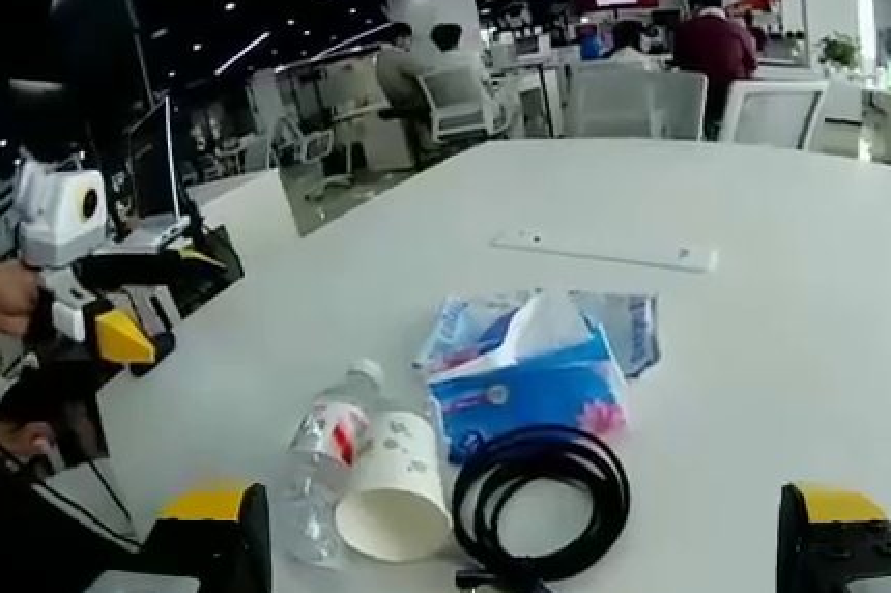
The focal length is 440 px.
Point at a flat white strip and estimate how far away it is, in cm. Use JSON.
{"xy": [608, 251], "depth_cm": 54.7}
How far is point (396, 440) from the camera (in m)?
0.26
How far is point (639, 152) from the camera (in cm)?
93.0
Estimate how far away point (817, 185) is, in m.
0.64
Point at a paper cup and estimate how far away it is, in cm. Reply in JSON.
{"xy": [394, 492], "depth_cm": 21.7}
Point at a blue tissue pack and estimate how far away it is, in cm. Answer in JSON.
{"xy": [529, 378], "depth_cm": 31.0}
